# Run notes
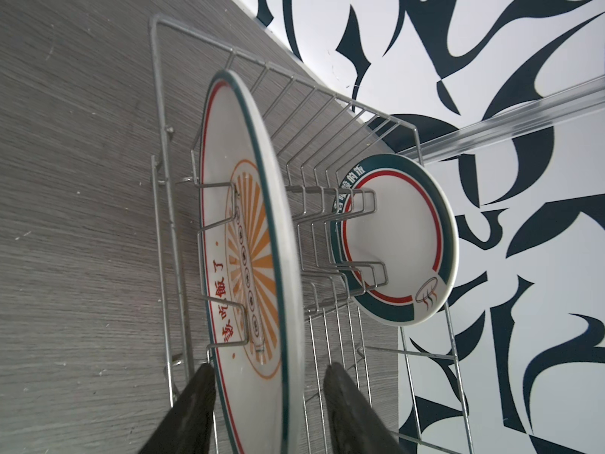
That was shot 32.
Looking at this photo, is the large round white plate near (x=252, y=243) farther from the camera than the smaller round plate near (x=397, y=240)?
No

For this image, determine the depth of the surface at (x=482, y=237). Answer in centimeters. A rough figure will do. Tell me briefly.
Close to 51 cm.

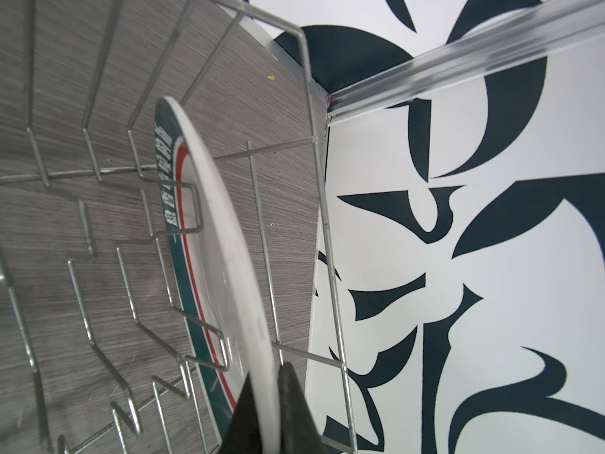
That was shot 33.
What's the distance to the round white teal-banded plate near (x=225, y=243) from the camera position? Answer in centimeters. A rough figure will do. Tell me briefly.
Depth: 7 cm.

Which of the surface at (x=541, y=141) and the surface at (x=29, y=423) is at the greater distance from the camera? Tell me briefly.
Farther: the surface at (x=541, y=141)

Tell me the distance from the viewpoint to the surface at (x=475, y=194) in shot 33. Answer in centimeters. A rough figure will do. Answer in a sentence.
That's 33 cm.

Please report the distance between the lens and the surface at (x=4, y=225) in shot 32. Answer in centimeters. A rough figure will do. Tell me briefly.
About 14 cm.

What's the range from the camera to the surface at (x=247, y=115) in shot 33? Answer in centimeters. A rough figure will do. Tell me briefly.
Looks like 27 cm.

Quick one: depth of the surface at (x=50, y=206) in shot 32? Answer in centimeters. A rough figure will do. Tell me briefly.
Estimated at 16 cm.

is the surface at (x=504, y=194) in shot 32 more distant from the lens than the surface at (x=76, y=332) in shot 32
Yes

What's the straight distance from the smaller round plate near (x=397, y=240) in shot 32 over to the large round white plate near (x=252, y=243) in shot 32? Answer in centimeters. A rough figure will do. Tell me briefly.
Around 21 cm, point to point.

